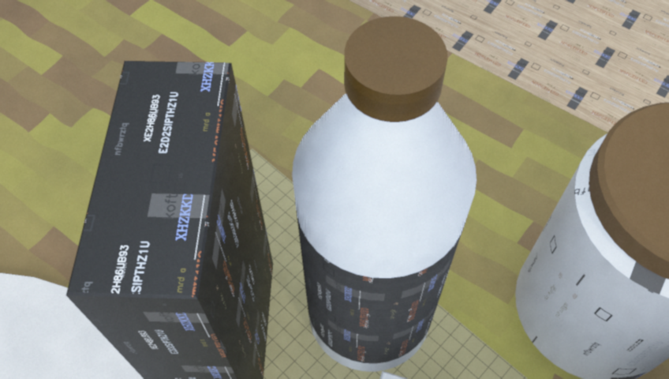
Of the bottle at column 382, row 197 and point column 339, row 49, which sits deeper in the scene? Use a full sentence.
From the camera's viewpoint, the farther of the bottle at column 382, row 197 and point column 339, row 49 is point column 339, row 49.
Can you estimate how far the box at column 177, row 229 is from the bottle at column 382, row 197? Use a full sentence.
The distance separating the bottle at column 382, row 197 and the box at column 177, row 229 is roughly 6.6cm.
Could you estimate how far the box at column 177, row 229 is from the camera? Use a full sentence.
In camera coordinates, the box at column 177, row 229 has a depth of 20.7cm.
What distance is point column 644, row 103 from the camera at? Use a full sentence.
Point column 644, row 103 has a depth from the camera of 155.3cm.
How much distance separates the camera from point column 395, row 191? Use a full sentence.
The camera is separated from point column 395, row 191 by 22.0cm.
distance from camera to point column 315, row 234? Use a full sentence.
As far as I can tell, point column 315, row 234 is 24.6cm from the camera.
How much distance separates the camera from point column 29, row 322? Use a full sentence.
The estimated depth of point column 29, row 322 from the camera is 36.3cm.
